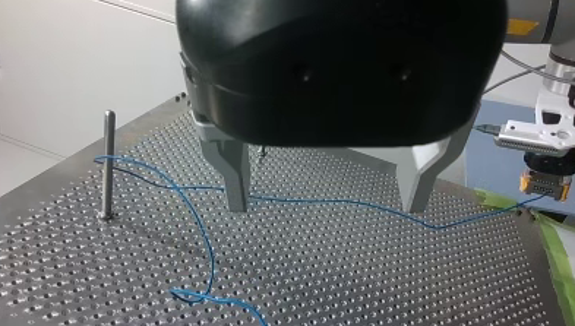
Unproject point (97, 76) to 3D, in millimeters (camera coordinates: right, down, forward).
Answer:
(-681, -308, 1621)

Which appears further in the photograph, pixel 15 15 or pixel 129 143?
pixel 15 15

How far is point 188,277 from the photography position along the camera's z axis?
0.546 meters

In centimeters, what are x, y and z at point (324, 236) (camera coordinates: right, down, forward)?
(5.7, 11.4, 68.6)

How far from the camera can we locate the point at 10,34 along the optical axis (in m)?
1.647

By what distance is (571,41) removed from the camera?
0.535 metres

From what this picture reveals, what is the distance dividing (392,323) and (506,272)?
0.904 ft

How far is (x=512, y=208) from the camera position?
0.913 m

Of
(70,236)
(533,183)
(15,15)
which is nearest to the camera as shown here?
(70,236)

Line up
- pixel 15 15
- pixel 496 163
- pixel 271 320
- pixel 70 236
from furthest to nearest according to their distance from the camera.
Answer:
pixel 15 15
pixel 496 163
pixel 70 236
pixel 271 320

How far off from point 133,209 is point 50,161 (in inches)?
55.62

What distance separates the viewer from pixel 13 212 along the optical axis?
57.4 centimetres

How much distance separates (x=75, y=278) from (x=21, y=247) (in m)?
0.083

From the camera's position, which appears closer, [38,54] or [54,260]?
[54,260]

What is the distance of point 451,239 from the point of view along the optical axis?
2.503ft

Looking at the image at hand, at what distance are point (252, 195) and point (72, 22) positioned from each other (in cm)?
118.5

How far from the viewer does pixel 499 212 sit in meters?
0.892

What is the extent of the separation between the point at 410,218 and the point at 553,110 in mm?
298

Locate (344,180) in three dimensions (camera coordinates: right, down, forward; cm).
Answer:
(11.0, 3.4, 85.6)

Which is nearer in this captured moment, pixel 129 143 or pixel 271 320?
pixel 271 320

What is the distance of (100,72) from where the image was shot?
5.277 feet

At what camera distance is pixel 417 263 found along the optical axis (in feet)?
2.227

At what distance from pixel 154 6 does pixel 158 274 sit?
3.973 ft
